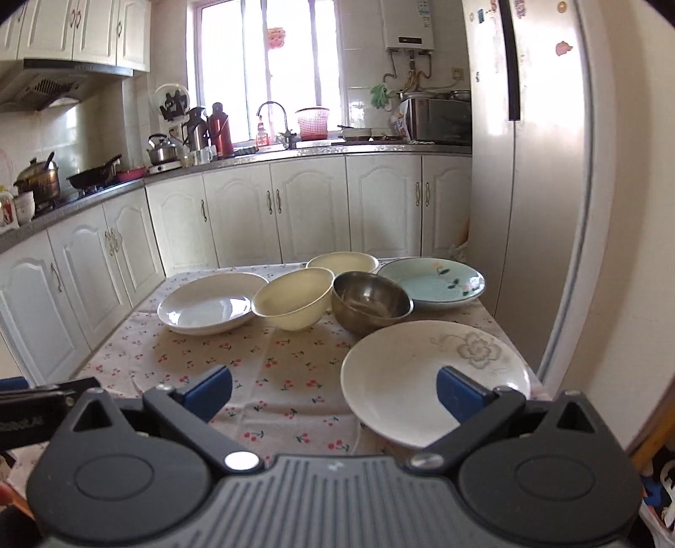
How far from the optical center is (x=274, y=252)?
163.5cm

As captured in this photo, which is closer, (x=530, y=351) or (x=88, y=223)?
(x=530, y=351)

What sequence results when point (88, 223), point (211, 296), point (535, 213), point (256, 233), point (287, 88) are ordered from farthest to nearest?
1. point (287, 88)
2. point (256, 233)
3. point (88, 223)
4. point (535, 213)
5. point (211, 296)

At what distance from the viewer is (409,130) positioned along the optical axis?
145.6 cm

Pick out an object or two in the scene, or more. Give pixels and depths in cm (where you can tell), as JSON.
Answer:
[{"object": "plain white plate", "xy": [209, 306], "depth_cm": 43.6}, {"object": "cherry-print tablecloth", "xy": [270, 371], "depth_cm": 30.2}, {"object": "pale green flower plate", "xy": [432, 282], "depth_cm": 46.3}, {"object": "cream bowl", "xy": [292, 304]}, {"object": "steel bowl", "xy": [371, 304], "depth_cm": 36.8}]

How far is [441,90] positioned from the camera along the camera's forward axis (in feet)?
5.196

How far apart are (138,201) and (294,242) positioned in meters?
0.915

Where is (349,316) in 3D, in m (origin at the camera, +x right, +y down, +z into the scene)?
(0.013, 0.022, 0.327)

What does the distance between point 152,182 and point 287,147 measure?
0.803 meters

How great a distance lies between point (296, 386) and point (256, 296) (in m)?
0.135

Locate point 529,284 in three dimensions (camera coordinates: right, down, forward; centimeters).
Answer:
(53.2, -3.1, 76.1)

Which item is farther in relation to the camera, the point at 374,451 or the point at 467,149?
the point at 467,149

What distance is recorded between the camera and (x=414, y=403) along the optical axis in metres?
0.252

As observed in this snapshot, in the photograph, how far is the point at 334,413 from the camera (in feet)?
0.814

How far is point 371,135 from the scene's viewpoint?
1.691 metres

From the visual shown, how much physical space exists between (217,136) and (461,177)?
1415 millimetres

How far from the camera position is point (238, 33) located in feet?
5.048

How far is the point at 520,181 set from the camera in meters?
0.747
